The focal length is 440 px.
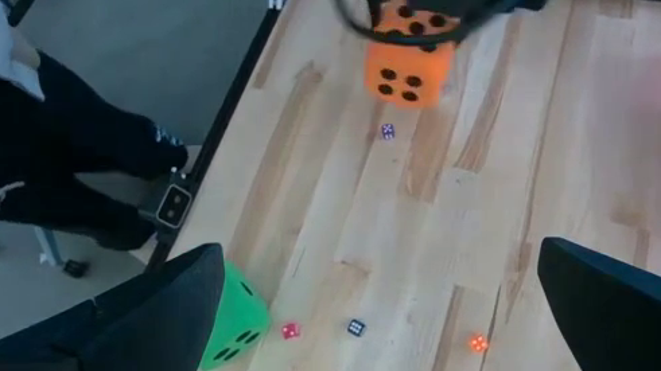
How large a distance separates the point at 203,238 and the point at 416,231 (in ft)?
0.802

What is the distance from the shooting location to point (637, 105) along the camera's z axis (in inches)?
18.96

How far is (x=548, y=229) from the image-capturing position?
0.452 meters

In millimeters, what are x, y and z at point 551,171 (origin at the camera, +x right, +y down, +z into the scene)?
(244, -16, 473)

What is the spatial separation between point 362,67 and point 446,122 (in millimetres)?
131

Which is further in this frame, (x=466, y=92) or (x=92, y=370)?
(x=466, y=92)

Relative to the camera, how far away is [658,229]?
1.417ft

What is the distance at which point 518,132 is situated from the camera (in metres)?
0.495

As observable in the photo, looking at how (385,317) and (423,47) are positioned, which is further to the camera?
(385,317)

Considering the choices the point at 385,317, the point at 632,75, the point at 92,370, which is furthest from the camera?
the point at 632,75

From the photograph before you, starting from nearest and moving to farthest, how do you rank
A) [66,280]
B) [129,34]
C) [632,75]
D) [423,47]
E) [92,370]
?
[92,370]
[423,47]
[632,75]
[66,280]
[129,34]

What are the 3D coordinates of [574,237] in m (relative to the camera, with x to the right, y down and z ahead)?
(0.254, 0.054, 0.444)

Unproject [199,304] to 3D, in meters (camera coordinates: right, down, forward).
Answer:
(-0.028, 0.025, 0.094)

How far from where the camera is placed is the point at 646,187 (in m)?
0.448

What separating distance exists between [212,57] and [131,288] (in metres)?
1.715

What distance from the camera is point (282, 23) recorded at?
61.3 cm

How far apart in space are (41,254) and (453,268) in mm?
1477

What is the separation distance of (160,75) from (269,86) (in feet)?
4.151

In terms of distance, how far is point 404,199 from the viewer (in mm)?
491

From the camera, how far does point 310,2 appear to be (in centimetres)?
61.8

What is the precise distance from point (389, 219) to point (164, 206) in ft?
0.811

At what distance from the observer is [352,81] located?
55.8 cm

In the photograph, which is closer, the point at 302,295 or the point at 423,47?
the point at 423,47
